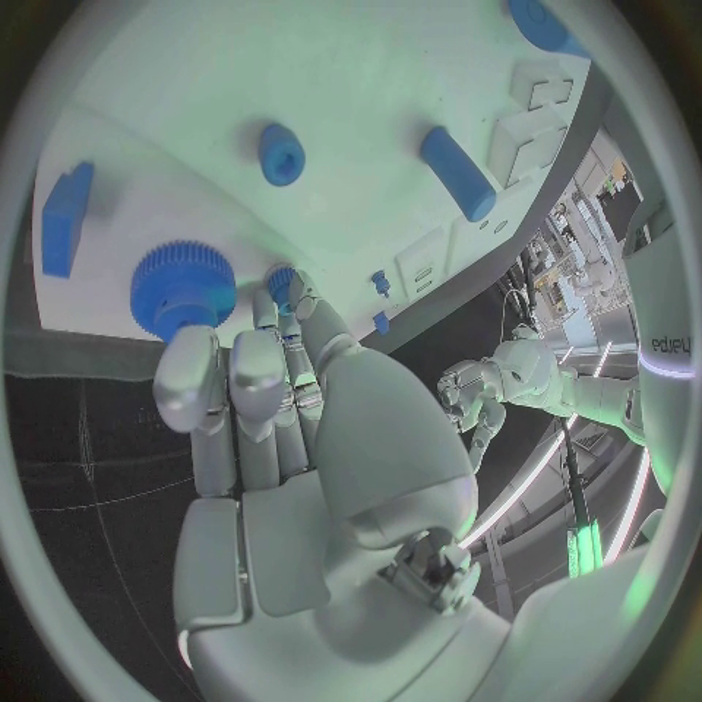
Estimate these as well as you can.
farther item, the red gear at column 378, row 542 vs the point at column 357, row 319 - Red gear not found
blue gear position in the image - column 180, row 287
